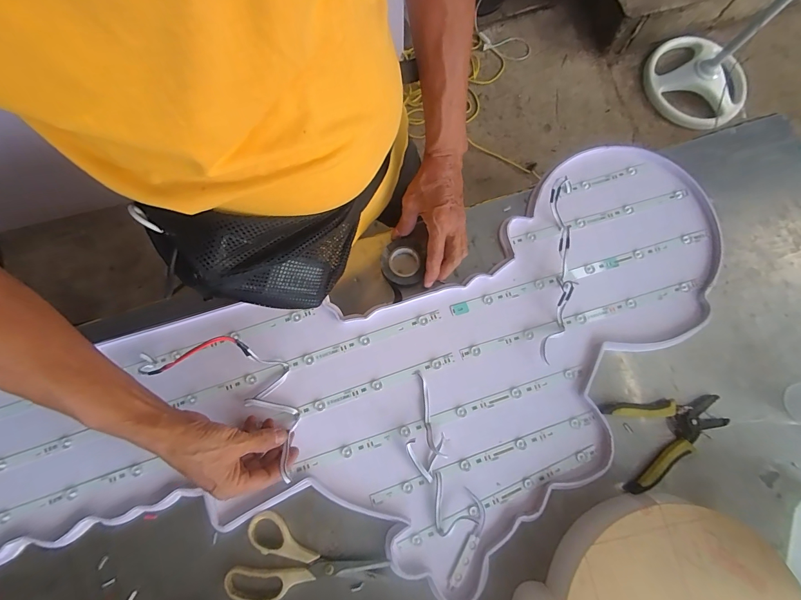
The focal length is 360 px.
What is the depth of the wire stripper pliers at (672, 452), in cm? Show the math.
Opposite edges: (623, 489), (719, 396)
True size parallel to the image plane ≈ 17.1 cm
Apparent size = √((719 − 623)² + (489 − 396)²) = 134 px
Depth = focal length × true size / apparent size = 360 × 17.1 / 134 = 45.9 cm
